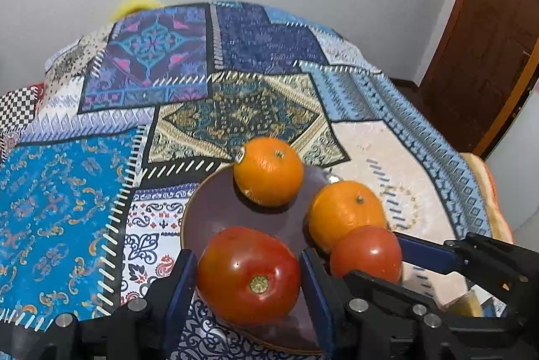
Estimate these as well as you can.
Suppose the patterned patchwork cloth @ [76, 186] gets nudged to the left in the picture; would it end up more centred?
no

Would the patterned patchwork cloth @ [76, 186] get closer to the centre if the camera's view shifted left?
yes

